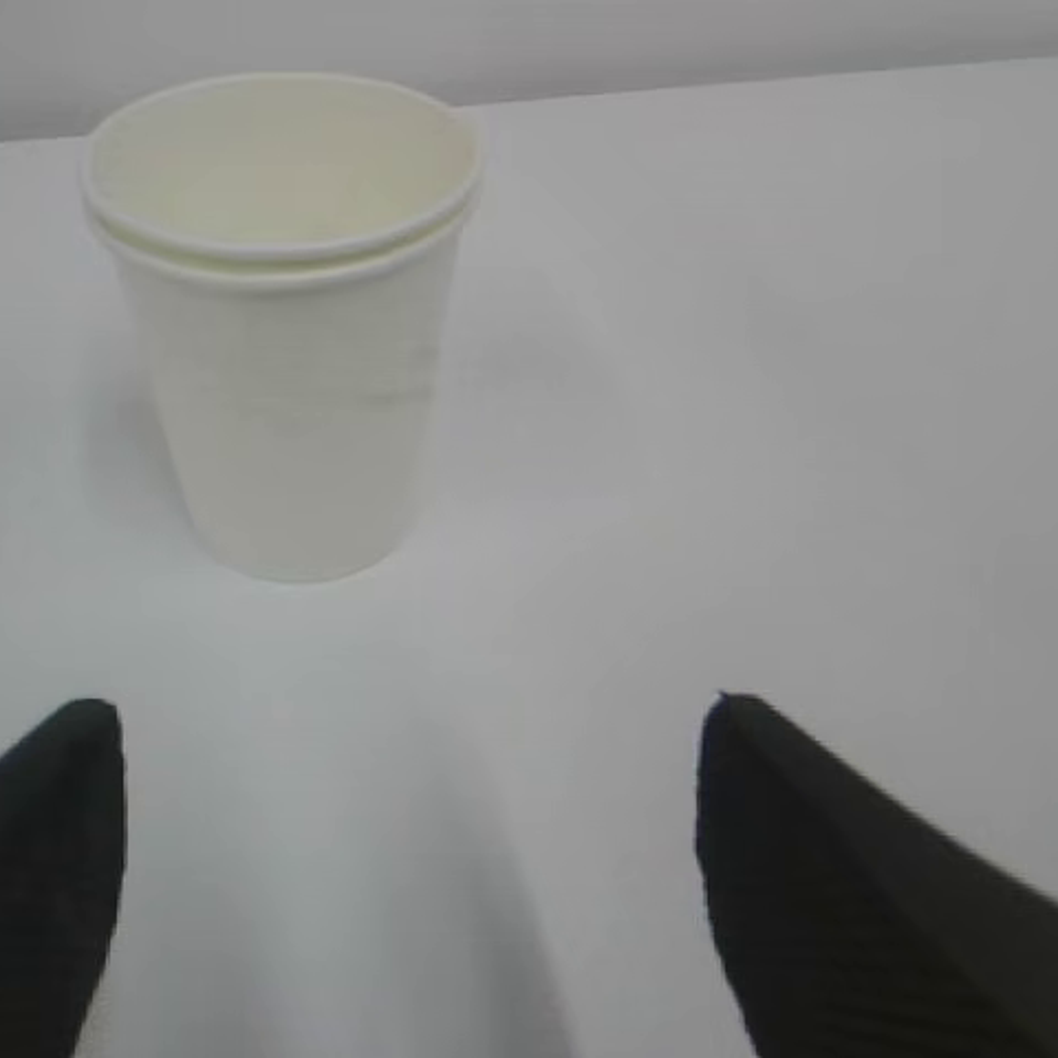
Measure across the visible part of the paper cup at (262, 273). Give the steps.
Actual size ≈ 10.0 cm
Endpoints: (211, 544), (300, 74)
Apparent size = √((300 - 211)² + (544 - 74)²) = 478 px
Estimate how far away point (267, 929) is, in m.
0.177
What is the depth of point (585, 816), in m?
0.193
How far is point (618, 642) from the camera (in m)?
0.223
